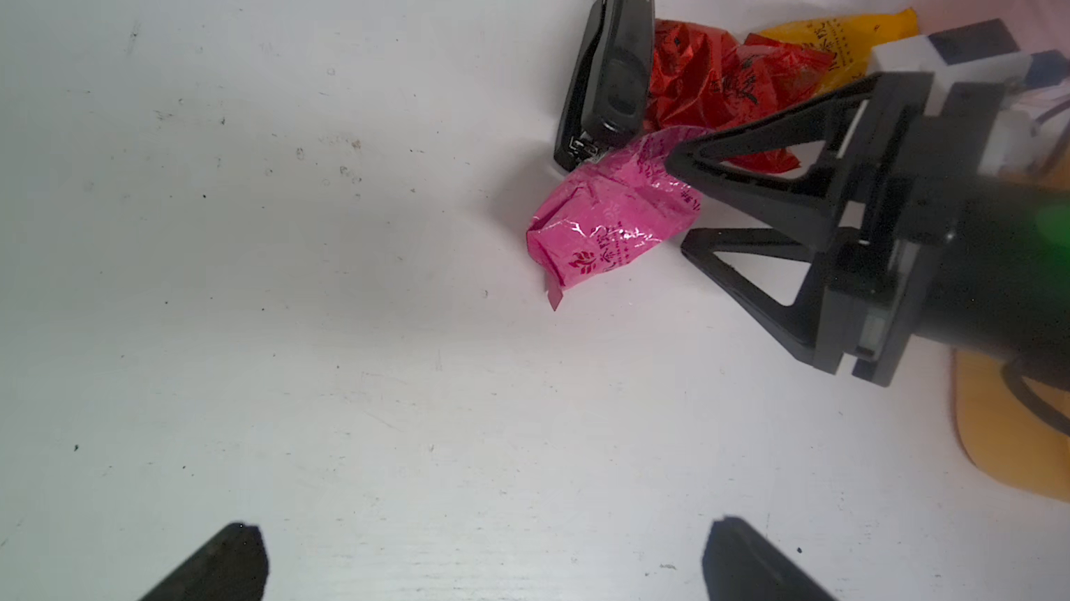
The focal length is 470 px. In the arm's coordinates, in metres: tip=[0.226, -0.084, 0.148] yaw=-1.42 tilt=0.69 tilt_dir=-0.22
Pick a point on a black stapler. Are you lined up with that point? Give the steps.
Black stapler: pixel (610, 83)
Where the gripper would land, going straight down: (409, 437)
Gap right in the picture ≈ 0.093 m
Gap up in the picture ≈ 0.165 m
Picture right, in the arm's axes = (cos(yaw), sin(yaw)) = (cos(-1.42), sin(-1.42)) = (0.150, -0.989)
Picture up, in the arm's axes = (-sin(yaw), cos(yaw)) = (0.989, 0.150)
Move = gap right × picture right + gap up × picture up = 0.093 × (0.150, -0.989) + 0.165 × (0.989, 0.150) = (0.177, -0.067) m
Target = tip + move = (0.226, -0.084) + (0.177, -0.067) = (0.403, -0.151) m
Length of the move = √(0.177² + (-0.067)²) = 0.189 m
Lined up (within 0.02 m)? 0.189 ≥ 0.02, so no
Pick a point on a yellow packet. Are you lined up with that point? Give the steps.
Yellow packet: pixel (842, 36)
Where the gripper would land, going straight down: (409, 437)
Gap right in the picture ≈ 0.255 m
Gap up in the picture ≈ 0.217 m
Picture right, in the arm's axes = (cos(yaw), sin(yaw)) = (cos(-1.42), sin(-1.42)) = (0.150, -0.989)
Picture up, in the arm's axes = (-sin(yaw), cos(yaw)) = (0.989, 0.150)
Move = gap right × picture right + gap up × picture up = 0.255 × (0.150, -0.989) + 0.217 × (0.989, 0.150) = (0.253, -0.220) m
Target = tip + move = (0.226, -0.084) + (0.253, -0.220) = (0.479, -0.304) m
Length of the move = √(0.253² + (-0.220)²) = 0.335 m
Lined up (within 0.02 m)? 0.335 ≥ 0.02, so no
